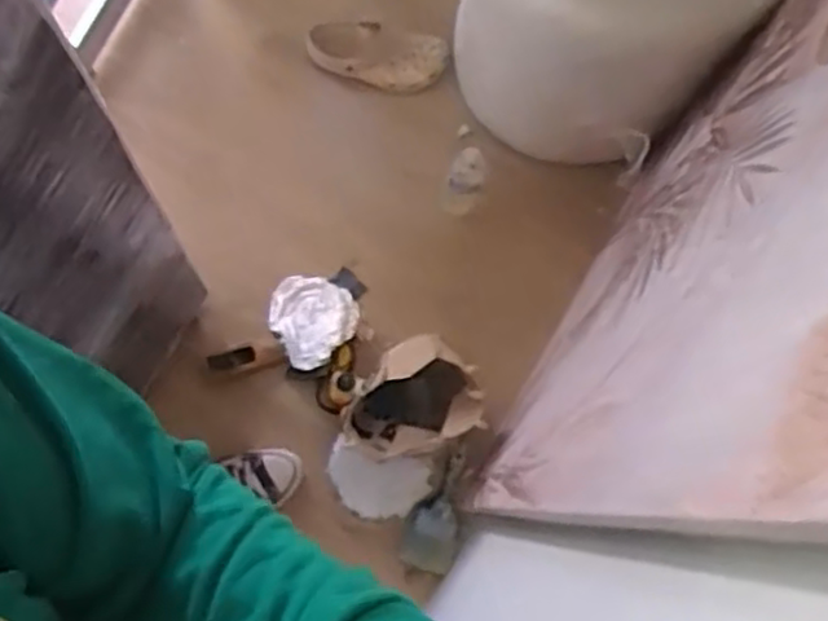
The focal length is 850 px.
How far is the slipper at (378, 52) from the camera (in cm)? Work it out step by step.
Opposite edges: (307, 37), (444, 71)
True size across the line of sight ≈ 27.5 cm
Size in the image = √((444 - 307)² + (71 - 37)²) = 141 px
Distance from the camera = focal length × true size / size in the image = 850 × 27.5 / 141 = 165.8 cm
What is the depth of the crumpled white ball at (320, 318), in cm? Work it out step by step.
Opposite edges: (308, 276), (308, 372)
True size across the line of sight ≈ 16.7 cm
Size in the image = 372 - 276 = 96 px
Distance from the camera = focal length × true size / size in the image = 850 × 16.7 / 96 = 147.9 cm
